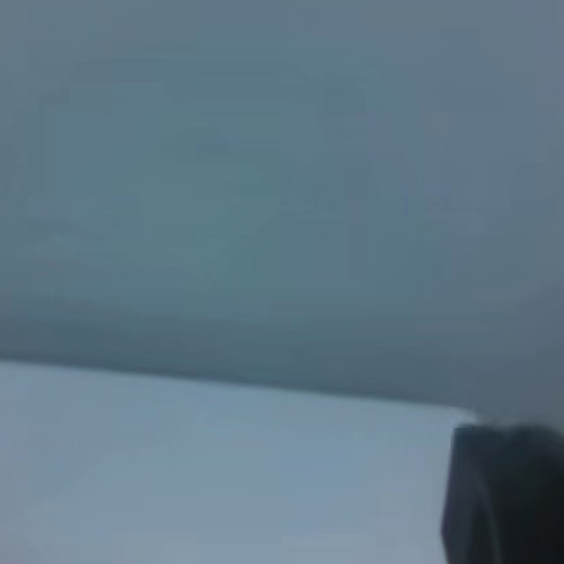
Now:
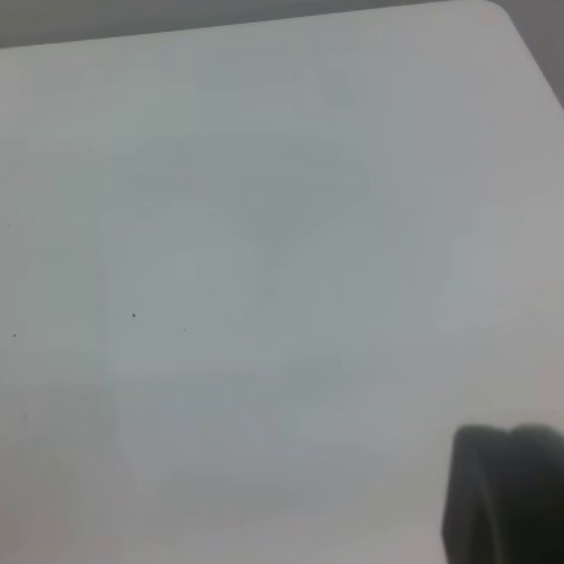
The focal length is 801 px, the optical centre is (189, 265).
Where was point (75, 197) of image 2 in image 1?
[78, 527]
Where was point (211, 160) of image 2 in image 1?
[189, 518]
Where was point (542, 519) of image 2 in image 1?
on the gripper
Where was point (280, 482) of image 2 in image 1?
out of view
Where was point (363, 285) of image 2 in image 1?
out of view
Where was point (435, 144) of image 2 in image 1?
[362, 547]
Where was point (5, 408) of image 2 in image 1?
out of view
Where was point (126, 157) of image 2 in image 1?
[124, 500]
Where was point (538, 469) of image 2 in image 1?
on the gripper
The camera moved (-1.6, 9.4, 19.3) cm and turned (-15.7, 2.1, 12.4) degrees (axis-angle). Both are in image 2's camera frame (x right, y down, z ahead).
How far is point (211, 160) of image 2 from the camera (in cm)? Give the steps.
Match in image 1: (189, 518)
Lens distortion: small
Corrected for the turn = (189, 518) rotated by (15.7, -2.1, -12.4) degrees = (189, 290)
Shift in y = 290 - 160 = 130 px
Pixels from centre = 290 - 265 = 25 px
Depth = (focal length · move down - pixels from centre · move ahead) / shift = (801 · 9.4 - 25 · 19.3) / 130 = (7529.4 - 482.5) / 130 = 7046.9 / 130 = 54.2 cm
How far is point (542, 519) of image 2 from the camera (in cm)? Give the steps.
Match in image 1: it moves with the camera, so can't triangulate
Estimated depth ≈ 9.5 cm
